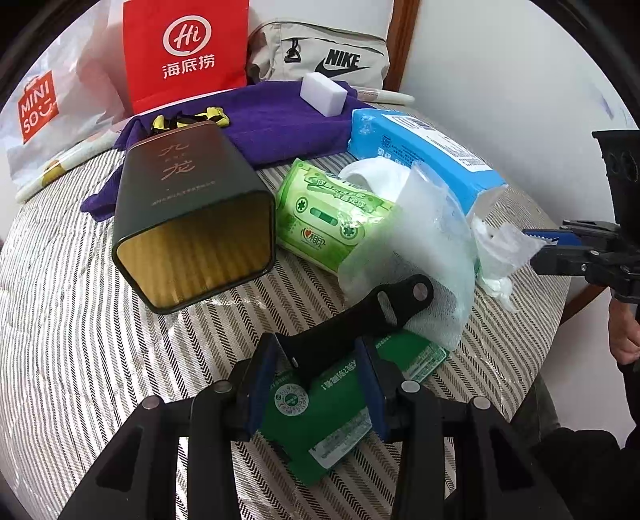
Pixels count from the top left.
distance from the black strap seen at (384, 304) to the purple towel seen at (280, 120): 30.1 cm
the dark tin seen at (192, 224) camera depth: 9.4 cm
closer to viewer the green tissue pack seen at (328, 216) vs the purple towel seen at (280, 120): the green tissue pack
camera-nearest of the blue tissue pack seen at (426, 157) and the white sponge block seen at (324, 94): the blue tissue pack
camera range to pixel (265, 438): 9.7 cm
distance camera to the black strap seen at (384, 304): 12.7 cm
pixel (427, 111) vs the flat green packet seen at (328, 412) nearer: the flat green packet seen at (328, 412)
